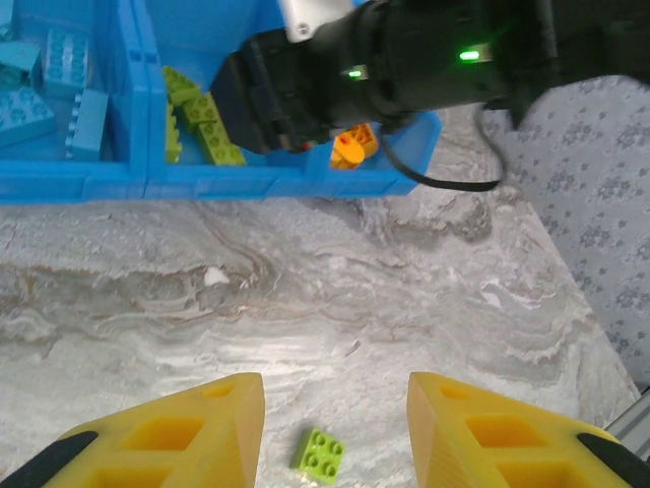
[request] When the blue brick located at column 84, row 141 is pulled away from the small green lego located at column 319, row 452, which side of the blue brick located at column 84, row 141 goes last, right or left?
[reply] right
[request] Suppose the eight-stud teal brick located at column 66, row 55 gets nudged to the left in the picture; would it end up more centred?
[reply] no
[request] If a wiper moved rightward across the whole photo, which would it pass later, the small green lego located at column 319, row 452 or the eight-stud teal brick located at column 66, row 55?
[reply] the small green lego
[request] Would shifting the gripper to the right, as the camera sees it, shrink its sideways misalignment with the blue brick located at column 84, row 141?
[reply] no
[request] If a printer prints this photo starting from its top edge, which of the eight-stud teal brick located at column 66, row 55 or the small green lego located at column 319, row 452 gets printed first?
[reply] the eight-stud teal brick
